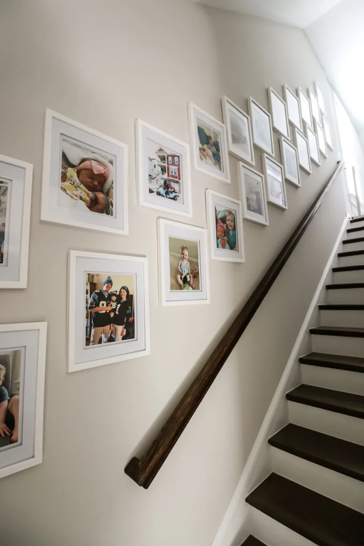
Prompt: Which is closer: the framed photograph seen at <83, 177>, the empty white frame seen at <237, 131>?
Response: the framed photograph

Prompt: Tell me the distance between the camera and the thin white frame seen at <47, 177>.
Response: ~110 cm

Prompt: How far off is the spot at pixel <194, 332> from whoever took this picture?
Response: ~152 cm

Prompt: For the log: distance between the framed photograph seen at <83, 177> and the thin white frame seen at <47, 177>?
Response: ~14 cm

Prompt: depth of the spot at pixel <131, 342>
Response: ~126 cm

Prompt: From where this photo was taken, how far away is the spot at pixel <108, 274>?
Response: ~121 cm

